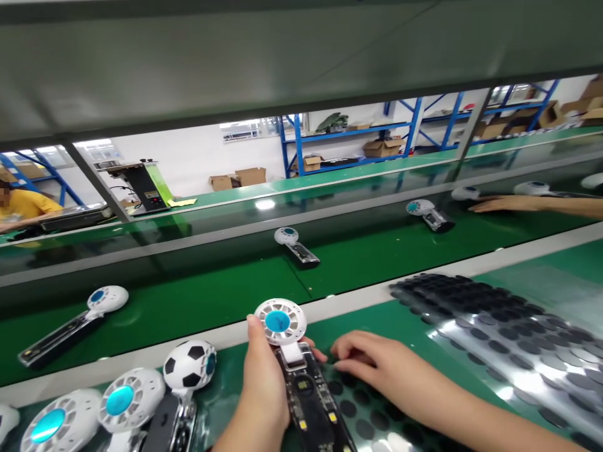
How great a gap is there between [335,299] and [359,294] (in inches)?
1.72

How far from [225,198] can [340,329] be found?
1098 millimetres

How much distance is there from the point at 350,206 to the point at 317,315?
1.782 feet

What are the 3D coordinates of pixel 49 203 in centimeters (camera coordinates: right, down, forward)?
(-156.4, -18.9, 92.0)

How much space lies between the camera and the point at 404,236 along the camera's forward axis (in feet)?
1.966

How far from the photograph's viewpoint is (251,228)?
652 millimetres

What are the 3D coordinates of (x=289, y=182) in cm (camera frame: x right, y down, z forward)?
(-19.8, -89.4, 307.5)

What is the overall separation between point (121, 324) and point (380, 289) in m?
0.499

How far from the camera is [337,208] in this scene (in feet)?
2.508

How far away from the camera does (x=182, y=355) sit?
21.2cm

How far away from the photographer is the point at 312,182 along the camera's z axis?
2919 millimetres

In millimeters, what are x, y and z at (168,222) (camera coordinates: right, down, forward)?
(-734, -31, 971)

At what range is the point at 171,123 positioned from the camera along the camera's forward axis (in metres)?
0.765

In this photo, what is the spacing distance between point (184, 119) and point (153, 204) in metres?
0.556

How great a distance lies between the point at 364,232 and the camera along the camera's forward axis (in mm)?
627

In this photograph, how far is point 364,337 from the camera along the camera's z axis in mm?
250

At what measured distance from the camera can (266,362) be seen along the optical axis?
0.632 ft
